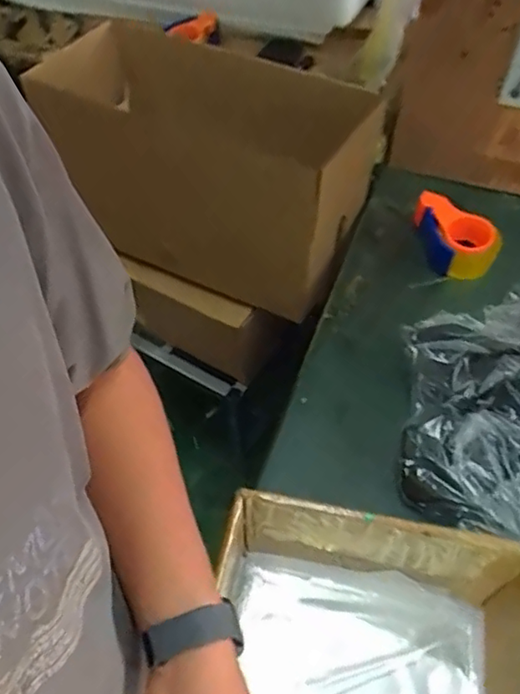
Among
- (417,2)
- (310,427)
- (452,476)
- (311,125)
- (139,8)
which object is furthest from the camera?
(139,8)

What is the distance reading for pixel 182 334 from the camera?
1275 millimetres

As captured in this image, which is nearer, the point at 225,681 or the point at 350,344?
the point at 225,681

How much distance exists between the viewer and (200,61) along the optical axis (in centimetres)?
118.6

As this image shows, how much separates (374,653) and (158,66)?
43.85 inches

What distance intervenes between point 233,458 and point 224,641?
113.1 centimetres

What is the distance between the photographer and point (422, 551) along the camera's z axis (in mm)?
611

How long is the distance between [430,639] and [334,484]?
245 mm

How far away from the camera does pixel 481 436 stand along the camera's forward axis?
773 mm

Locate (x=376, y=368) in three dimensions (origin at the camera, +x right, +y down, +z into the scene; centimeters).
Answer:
(17.3, 3.3, 91.1)

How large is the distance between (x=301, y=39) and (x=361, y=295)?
26.52 inches

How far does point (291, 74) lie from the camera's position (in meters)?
1.067

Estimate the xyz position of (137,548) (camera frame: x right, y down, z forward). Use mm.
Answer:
(-78, 129, 383)

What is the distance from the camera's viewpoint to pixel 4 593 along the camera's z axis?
0.752 feet

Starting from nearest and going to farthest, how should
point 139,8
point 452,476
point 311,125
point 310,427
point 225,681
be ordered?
point 225,681 → point 452,476 → point 310,427 → point 311,125 → point 139,8

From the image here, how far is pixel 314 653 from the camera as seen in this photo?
0.682 meters

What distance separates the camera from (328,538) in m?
0.641

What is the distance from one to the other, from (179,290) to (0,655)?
0.992 m

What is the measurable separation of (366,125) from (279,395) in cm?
73.5

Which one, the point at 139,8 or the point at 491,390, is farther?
the point at 139,8

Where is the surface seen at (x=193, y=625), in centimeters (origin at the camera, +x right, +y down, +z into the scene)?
(-4.1, 17.0, 36.6)

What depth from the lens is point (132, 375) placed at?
17.51 inches
